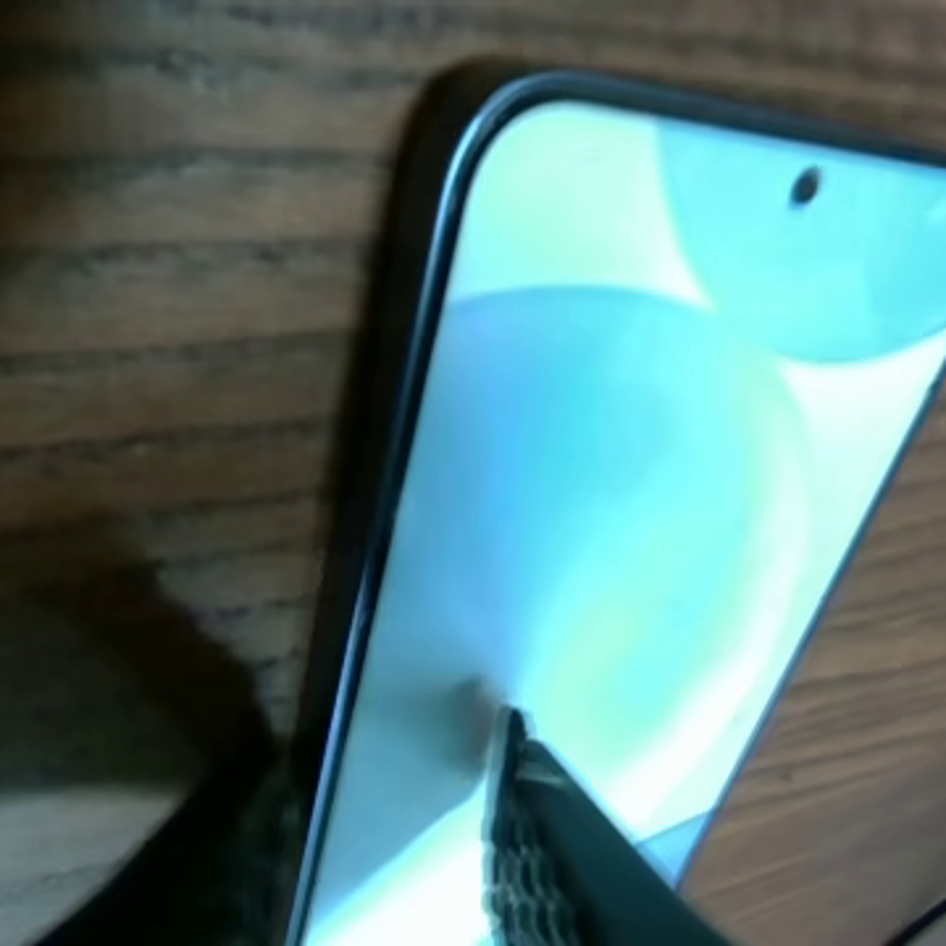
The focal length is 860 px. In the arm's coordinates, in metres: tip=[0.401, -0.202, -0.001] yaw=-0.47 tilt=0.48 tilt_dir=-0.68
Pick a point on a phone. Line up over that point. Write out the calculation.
Phone: at (692, 266)
Spot straight below the gripper: (387, 771)
Gap right in the picture ~ 0.030 m
Gap up in the picture ~ 0.054 m
Picture right, in the arm's axes = (cos(yaw), sin(yaw)) = (cos(-0.47), sin(-0.47)) = (0.892, -0.453)
Picture up, in the arm's axes = (-sin(yaw), cos(yaw)) = (0.453, 0.892)
Move = gap right * picture right + gap up * picture up = 0.030 * (0.892, -0.453) + 0.054 * (0.453, 0.892) = (0.051, 0.035) m
New position = tip + move = (0.401, -0.202) + (0.051, 0.035) = (0.452, -0.167) m
Length of the move = sqrt(0.051**2 + 0.035**2) = 0.062 m
Lined up to begin with (within 0.02 m)? 0.062 >= 0.02, so no
